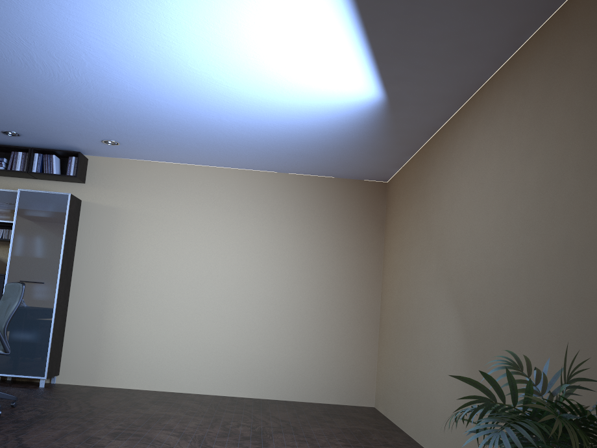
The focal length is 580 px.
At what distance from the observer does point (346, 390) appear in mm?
7519

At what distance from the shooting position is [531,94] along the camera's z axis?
3.73 meters

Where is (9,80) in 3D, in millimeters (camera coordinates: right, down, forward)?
(-2656, -1314, 5262)

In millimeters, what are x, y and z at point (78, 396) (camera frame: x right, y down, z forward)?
(-2502, 1962, 6455)

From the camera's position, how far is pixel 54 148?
7520mm

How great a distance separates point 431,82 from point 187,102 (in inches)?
89.7

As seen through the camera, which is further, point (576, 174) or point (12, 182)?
point (12, 182)

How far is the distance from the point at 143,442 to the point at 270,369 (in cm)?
307

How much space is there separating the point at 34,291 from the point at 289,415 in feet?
11.4

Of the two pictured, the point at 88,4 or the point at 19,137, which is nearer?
the point at 88,4

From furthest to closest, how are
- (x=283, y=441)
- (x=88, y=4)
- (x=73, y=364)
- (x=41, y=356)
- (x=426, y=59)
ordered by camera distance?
(x=73, y=364) > (x=41, y=356) > (x=283, y=441) > (x=426, y=59) > (x=88, y=4)

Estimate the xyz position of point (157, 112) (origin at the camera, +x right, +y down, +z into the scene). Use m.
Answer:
(-1.43, -1.13, 5.81)

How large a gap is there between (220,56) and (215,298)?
392 cm

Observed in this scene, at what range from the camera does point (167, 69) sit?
4746 millimetres

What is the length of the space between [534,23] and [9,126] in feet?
18.9

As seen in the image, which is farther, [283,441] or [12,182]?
[12,182]

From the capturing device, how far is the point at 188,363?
7.43 meters

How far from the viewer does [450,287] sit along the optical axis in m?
4.94

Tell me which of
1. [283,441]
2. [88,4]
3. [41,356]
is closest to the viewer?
[88,4]

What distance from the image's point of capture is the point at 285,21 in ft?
12.6

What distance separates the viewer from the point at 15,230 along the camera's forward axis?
7089mm

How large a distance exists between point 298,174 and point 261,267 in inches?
54.0

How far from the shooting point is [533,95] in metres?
3.70
